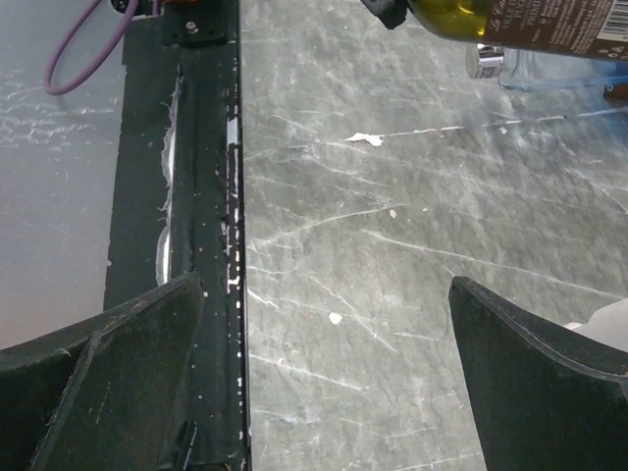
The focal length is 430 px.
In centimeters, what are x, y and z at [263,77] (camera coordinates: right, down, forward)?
(-5.3, -16.8, 45.3)

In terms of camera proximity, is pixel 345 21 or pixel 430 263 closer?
pixel 430 263

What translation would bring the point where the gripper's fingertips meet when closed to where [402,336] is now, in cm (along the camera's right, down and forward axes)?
(6.8, 6.3, 18.9)

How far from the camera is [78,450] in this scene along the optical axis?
0.085 meters

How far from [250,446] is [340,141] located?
27.5 cm

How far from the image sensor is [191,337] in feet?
0.471

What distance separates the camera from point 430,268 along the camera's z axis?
358 mm

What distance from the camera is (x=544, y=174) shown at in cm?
38.2

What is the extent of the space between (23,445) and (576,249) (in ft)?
1.288

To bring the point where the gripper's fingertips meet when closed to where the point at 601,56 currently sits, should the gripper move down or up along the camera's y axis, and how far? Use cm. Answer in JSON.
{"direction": "up", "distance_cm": 10.9}

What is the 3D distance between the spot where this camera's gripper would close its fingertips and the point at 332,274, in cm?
21.5

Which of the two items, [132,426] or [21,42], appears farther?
[21,42]

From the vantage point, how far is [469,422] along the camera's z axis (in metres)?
0.310

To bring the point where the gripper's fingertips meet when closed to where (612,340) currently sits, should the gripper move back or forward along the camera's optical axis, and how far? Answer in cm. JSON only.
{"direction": "forward", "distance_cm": 4.4}

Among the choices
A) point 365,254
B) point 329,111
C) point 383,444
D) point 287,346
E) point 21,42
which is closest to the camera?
point 383,444

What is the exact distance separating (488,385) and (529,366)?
0.028m

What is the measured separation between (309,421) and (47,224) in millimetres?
295

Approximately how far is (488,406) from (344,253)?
26.3cm

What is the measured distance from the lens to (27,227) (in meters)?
0.402

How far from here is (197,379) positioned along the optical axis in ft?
1.112

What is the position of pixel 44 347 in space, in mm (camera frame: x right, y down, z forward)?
(-54, 22, 88)

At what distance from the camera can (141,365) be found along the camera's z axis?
110 mm

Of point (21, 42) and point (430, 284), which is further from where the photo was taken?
point (21, 42)

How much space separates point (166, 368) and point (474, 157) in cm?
35.1

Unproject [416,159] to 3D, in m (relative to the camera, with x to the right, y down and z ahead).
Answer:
(0.098, -0.072, 0.399)

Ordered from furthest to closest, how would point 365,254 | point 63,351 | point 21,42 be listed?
point 21,42
point 365,254
point 63,351

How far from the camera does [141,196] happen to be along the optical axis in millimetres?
403
